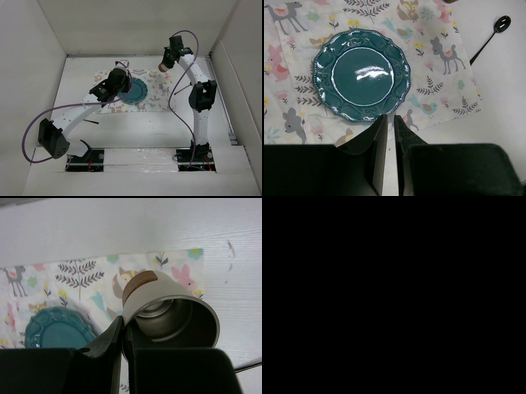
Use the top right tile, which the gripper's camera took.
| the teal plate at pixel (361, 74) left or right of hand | left |
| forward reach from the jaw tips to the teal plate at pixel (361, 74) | 0.186 metres |
